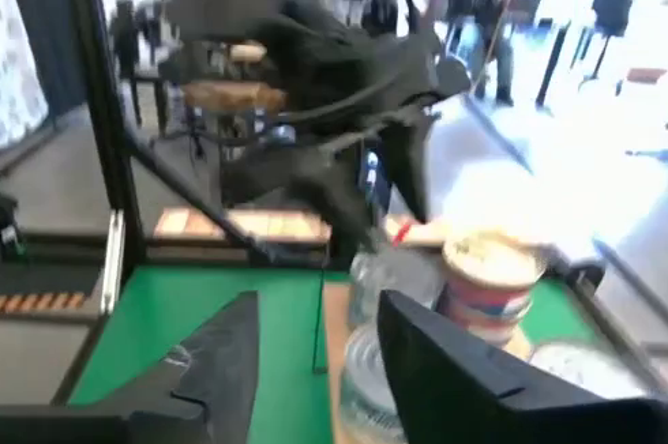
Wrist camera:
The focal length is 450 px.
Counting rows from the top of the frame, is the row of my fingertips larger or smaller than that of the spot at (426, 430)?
smaller
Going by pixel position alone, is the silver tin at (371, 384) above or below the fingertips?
below
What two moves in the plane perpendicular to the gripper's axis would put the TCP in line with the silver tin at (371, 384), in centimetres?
right 4.8, down 14.9
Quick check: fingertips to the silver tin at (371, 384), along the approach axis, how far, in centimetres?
16.2
